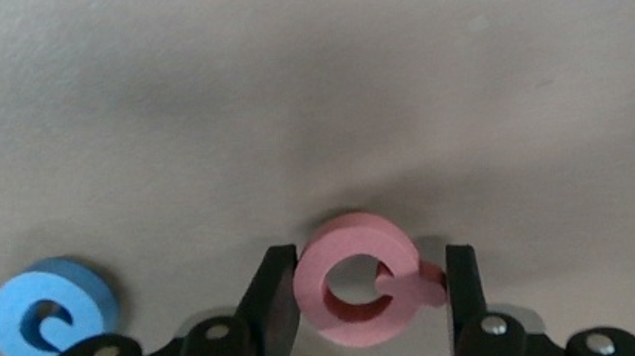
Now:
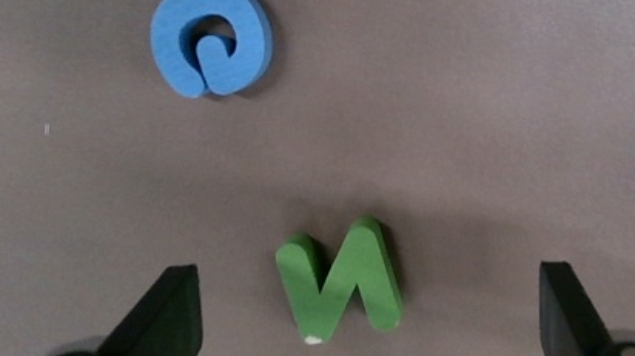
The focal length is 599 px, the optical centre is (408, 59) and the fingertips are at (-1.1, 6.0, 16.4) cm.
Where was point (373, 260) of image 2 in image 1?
out of view
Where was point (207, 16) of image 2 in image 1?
[36, 302]
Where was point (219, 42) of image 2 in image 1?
[57, 319]
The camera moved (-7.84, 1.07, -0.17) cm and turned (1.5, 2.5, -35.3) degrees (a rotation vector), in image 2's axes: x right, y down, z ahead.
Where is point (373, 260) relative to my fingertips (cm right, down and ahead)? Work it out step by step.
In image 1: out of view, so can't triangulate
Depth ≈ 16.7 cm
Right of the camera = (x − centre x) × depth ÷ focal length = (373 − 408) × 16.7 ÷ 599 = -1.0 cm
Down from the camera = (y − centre y) × depth ÷ focal length = (260 − 59) × 16.7 ÷ 599 = 5.6 cm
From the fingertips = (right, down, depth) − fingertips = (-1.0, 5.6, 16.7) − (-1.1, 6.0, 16.4) = (0.1, -0.4, 0.3) cm
Between the fingers? yes
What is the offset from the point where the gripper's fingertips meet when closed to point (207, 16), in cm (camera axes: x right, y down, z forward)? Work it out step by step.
In image 1: (36, 302)
Lens distortion: small
Without the rotation = (36, 302) rotated by (-1.5, -2.5, 35.3) degrees = (-83, 49)
Disparity in x = -83 − 207 = -290 px
Pixels from centre = -83 − 408 = -491 px
Depth = (focal length × move right − pixels from centre × move ahead) ÷ disparity = (599 × (-7.84) − (-491) × (-0.17)) ÷ (-290) = (-4696.16 − 83.47) ÷ (-290) = -4779.63 ÷ (-290) = 16.5 cm
Right of the camera = (x − centre x) × depth ÷ focal length = (207 − 408) × 16.5 ÷ 599 = -5.5 cm
Down from the camera = (y − centre y) × depth ÷ focal length = (16 − 59) × 16.5 ÷ 599 = -1.2 cm
From the fingertips = (right, down, depth) − fingertips = (-5.5, -1.2, 16.5) − (-1.1, 6.0, 16.4) = (-4.4, -7.2, 0.1) cm
Between the fingers? no
